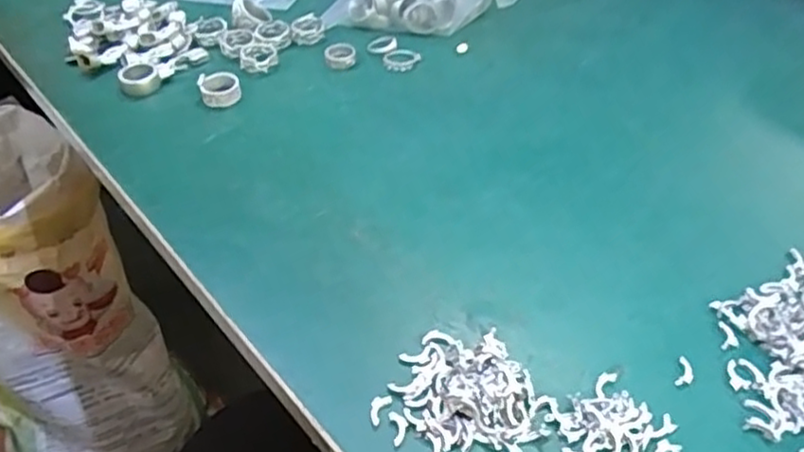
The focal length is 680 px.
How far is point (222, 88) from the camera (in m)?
0.424
